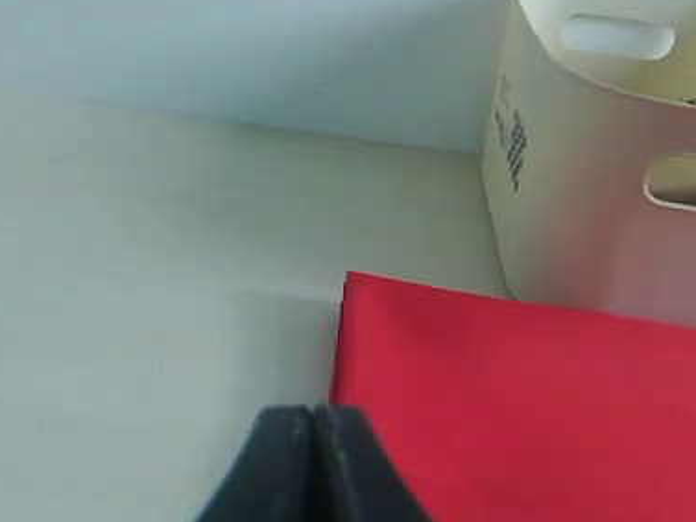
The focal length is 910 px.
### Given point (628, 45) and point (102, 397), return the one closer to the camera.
point (102, 397)

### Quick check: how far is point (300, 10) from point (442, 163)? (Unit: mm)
154

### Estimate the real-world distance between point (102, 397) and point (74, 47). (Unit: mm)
336

